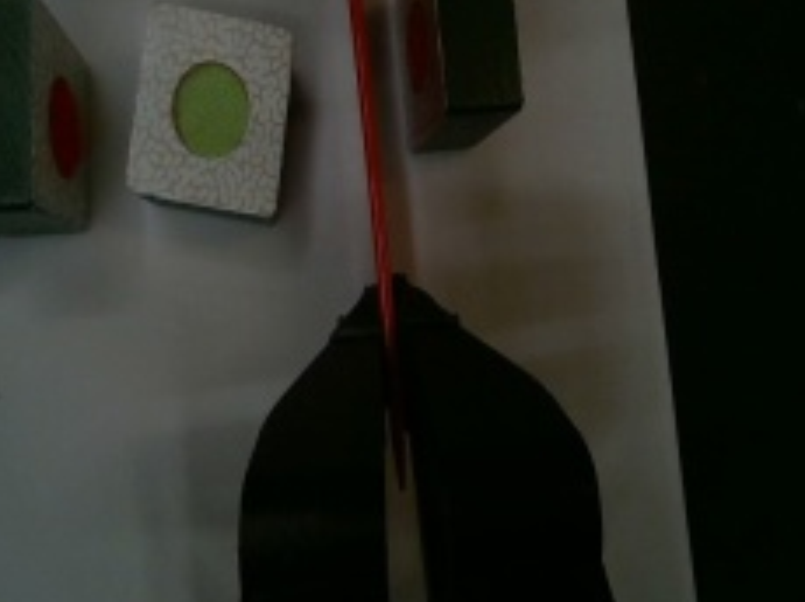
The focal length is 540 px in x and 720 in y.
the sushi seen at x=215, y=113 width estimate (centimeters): 3.1
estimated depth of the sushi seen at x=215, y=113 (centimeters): 11.7
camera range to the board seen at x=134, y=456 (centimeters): 13.4
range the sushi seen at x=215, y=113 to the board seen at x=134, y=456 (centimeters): 6.8
